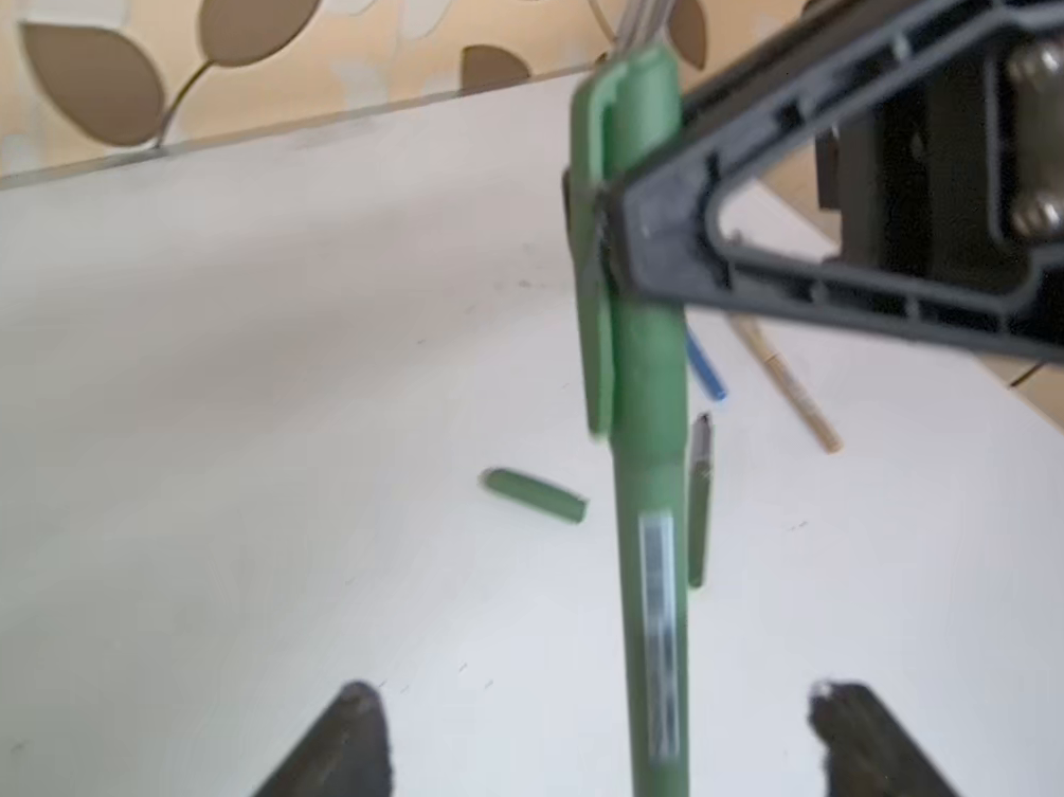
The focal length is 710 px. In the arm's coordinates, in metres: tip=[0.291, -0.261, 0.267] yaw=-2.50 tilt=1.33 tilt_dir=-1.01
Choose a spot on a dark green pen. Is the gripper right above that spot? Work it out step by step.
Dark green pen: at (651, 567)
Spot straight below the gripper: below the image
Error right in the image: about 0.007 m
Error up in the image: about 0.023 m
Image right, in the arm's axes = (cos(yaw), sin(yaw)) = (cos(-2.50), sin(-2.50)) = (-0.801, -0.598)
Image up, in the arm's axes = (-sin(yaw), cos(yaw)) = (0.598, -0.801)
Move = error right * image right + error up * image up = 0.007 * (-0.801, -0.598) + 0.023 * (0.598, -0.801) = (0.008, -0.023) m
New position = tip + move = (0.291, -0.261) + (0.008, -0.023) = (0.299, -0.284) m
Distance to move = sqrt(0.008^2 + (-0.023)^2) = 0.024 m
Lined up (within 0.02 m)? 0.024 >= 0.02, so no
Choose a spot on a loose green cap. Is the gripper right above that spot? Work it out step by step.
Loose green cap: at (537, 496)
Spot straight below the gripper: below the image
Error right in the image: about 0.036 m
Error up in the image: about 0.207 m
Image right, in the arm's axes = (cos(yaw), sin(yaw)) = (cos(-2.50), sin(-2.50)) = (-0.801, -0.598)
Image up, in the arm's axes = (-sin(yaw), cos(yaw)) = (0.598, -0.801)
Move = error right * image right + error up * image up = 0.036 * (-0.801, -0.598) + 0.207 * (0.598, -0.801) = (0.095, -0.187) m
New position = tip + move = (0.291, -0.261) + (0.095, -0.187) = (0.386, -0.448) m
Distance to move = sqrt(0.095^2 + (-0.187)^2) = 0.210 m
Lined up (within 0.02 m)? 0.210 >= 0.02, so no
